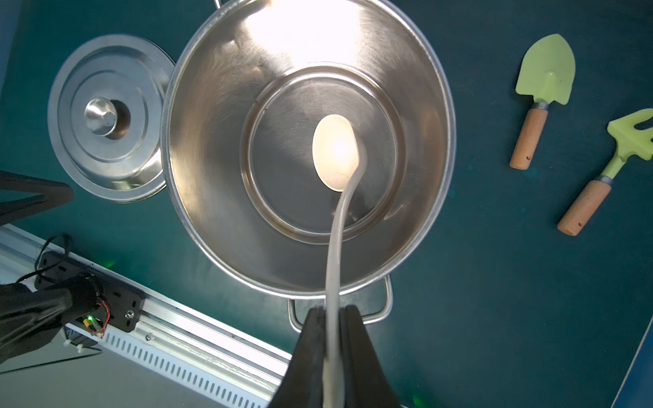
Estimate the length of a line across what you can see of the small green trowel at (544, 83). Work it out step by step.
Physical size: about 19.3 cm
Edges: (523, 169), (557, 34)
Size in pixels = sqrt((557 - 523)^2 + (169 - 34)^2) = 139 px
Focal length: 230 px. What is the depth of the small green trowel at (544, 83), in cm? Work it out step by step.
Depth = focal length * physical size / size in pixels = 230 * 19.3 / 139 = 31.9 cm
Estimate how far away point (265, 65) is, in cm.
29.5
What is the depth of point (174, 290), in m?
0.397
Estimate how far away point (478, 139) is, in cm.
35.3
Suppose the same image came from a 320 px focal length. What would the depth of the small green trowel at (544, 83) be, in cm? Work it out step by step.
Depth = focal length * physical size / size in pixels = 320 * 19.3 / 139 = 44.4 cm
